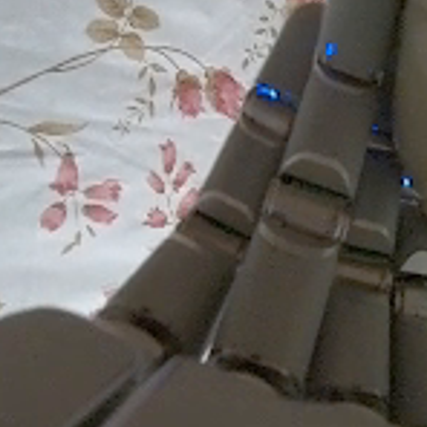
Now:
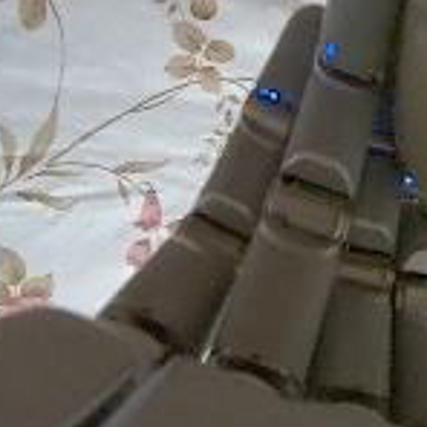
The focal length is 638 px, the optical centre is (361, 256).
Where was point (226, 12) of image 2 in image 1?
out of view
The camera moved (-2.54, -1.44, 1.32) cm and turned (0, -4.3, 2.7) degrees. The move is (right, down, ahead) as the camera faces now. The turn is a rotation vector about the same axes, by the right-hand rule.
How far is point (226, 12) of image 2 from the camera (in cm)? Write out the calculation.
In image 1: out of view, so can't triangulate
Depth: about 42.6 cm
